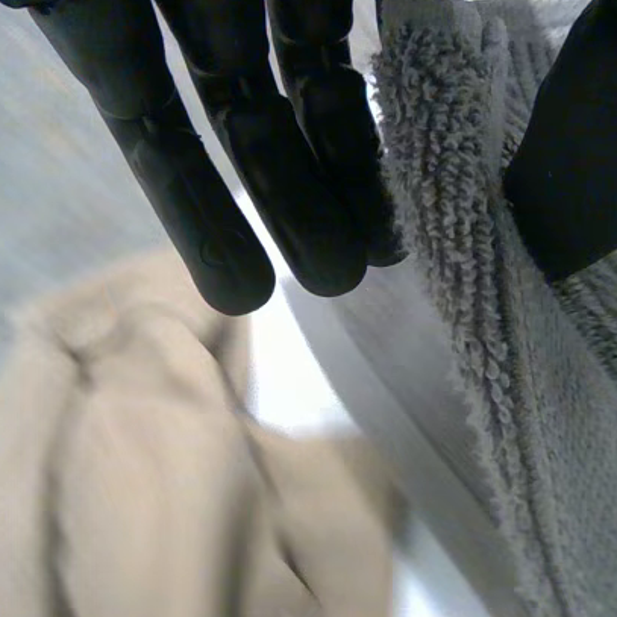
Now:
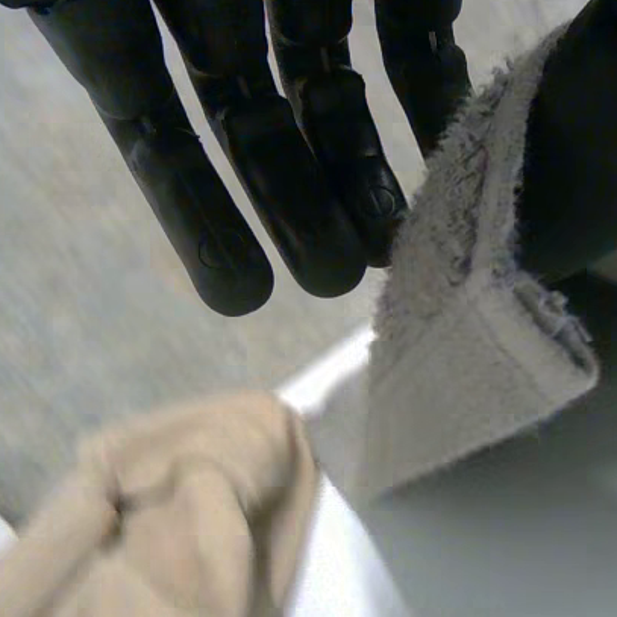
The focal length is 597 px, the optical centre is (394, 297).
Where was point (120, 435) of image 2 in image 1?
[53, 301]
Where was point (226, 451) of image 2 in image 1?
[169, 297]
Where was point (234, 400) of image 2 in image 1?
[158, 255]
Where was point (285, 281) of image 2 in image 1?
hidden
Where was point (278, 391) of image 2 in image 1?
hidden
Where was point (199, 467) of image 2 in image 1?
[149, 314]
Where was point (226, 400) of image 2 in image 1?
[151, 255]
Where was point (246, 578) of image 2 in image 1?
[221, 385]
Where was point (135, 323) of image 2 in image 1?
[26, 193]
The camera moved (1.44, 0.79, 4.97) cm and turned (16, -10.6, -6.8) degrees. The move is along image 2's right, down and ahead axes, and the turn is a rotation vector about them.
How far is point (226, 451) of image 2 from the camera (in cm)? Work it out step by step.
In image 1: (169, 297)
Lens distortion: small
Without the rotation = (169, 297) rotated by (-16, 10.6, 6.8) degrees = (275, 444)
Shift in x = 275 − 226 = 49 px
Pixels from centre = 275 − 394 = -119 px
Depth = (focal length × move right − pixels from centre × move ahead) / shift = (597 × 1.44 − (-119) × 4.97) / 49 = (859.68 − (-591.43)) / 49 = 1451.11 / 49 = 29.6 cm
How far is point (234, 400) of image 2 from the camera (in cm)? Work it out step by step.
In image 1: (158, 255)
Lens distortion: small
Without the rotation = (158, 255) rotated by (-16, 10.6, 6.8) degrees = (273, 401)
Shift in x = 273 − 234 = 39 px
Pixels from centre = 273 − 394 = -121 px
Depth = (focal length × move right − pixels from centre × move ahead) / shift = (597 × 1.44 − (-121) × 4.97) / 39 = (859.68 − (-601.37)) / 39 = 1461.05 / 39 = 37.5 cm
